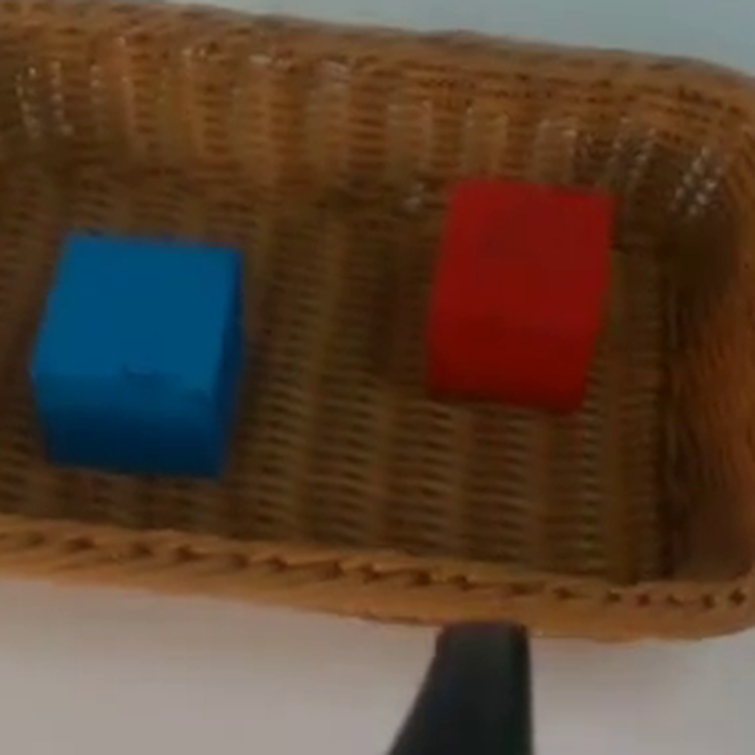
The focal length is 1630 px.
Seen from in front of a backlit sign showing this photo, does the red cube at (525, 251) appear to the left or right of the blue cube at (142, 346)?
right
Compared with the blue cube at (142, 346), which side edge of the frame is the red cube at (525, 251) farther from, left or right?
left
